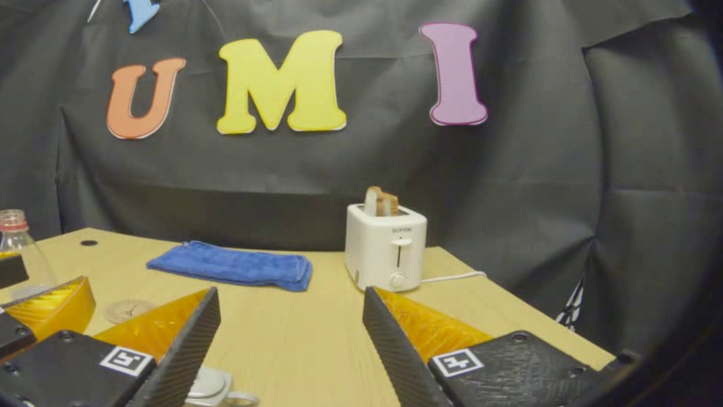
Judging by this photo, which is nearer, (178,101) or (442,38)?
(442,38)

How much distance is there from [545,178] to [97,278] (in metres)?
1.06

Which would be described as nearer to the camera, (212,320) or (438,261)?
(212,320)

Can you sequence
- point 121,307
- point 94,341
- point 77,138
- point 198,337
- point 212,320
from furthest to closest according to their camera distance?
1. point 77,138
2. point 121,307
3. point 212,320
4. point 198,337
5. point 94,341

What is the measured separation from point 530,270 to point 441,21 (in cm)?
79.2

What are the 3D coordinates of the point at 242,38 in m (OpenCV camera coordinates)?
(-0.330, -0.546, 0.666)

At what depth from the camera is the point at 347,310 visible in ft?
1.51

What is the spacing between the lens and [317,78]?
66.8cm

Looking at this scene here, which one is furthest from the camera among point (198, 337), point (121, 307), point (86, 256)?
point (86, 256)

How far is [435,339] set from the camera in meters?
0.10

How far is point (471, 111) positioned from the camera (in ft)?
2.05

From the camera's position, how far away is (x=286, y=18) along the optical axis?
0.65m

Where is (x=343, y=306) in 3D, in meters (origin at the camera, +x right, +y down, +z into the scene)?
(-0.023, 0.203, 0.475)

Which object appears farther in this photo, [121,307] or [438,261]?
[438,261]

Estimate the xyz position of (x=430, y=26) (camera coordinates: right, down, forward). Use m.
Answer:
(0.203, -0.483, 0.589)

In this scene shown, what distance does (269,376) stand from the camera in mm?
273

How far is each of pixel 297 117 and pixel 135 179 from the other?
546 mm

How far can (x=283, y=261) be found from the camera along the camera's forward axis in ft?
2.02

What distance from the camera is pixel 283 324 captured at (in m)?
0.40

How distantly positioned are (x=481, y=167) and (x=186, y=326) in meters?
0.70

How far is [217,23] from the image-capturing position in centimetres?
65.9

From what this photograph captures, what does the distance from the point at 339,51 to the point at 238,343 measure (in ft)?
2.46

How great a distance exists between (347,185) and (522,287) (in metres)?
0.60
